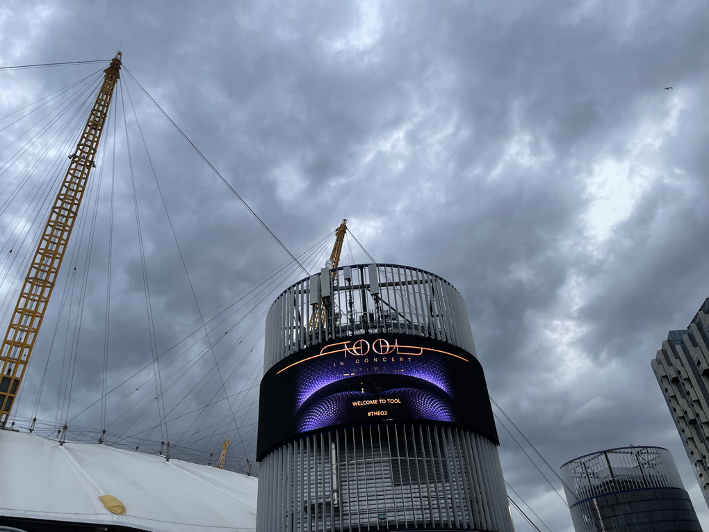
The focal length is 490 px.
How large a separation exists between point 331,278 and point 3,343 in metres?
46.4

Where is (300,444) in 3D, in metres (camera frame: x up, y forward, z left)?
(-9.64, 26.25, 2.91)

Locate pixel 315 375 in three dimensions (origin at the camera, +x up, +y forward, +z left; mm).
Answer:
(-6228, 27594, 2227)

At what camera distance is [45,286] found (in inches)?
2277

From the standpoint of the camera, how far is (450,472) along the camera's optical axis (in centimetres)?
2508

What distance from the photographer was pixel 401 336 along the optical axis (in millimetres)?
28266

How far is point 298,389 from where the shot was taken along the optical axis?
27688mm

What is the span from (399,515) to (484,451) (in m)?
6.34

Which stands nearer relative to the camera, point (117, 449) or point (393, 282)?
point (393, 282)

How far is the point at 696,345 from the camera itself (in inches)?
2943

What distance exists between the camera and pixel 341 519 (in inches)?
940

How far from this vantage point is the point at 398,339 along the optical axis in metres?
28.1

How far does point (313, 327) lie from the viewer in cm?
2970

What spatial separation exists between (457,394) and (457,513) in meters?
6.04

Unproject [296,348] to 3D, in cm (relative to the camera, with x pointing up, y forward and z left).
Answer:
(-507, 2983, 356)

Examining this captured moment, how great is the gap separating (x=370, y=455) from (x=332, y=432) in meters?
2.33

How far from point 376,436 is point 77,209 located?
173 feet

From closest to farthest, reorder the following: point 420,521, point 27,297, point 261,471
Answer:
point 420,521 → point 261,471 → point 27,297

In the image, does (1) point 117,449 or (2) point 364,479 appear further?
(1) point 117,449

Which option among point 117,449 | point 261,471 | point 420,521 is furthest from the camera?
point 117,449

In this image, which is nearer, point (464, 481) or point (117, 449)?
point (464, 481)

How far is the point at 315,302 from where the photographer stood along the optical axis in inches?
1188

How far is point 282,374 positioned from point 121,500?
14882 mm
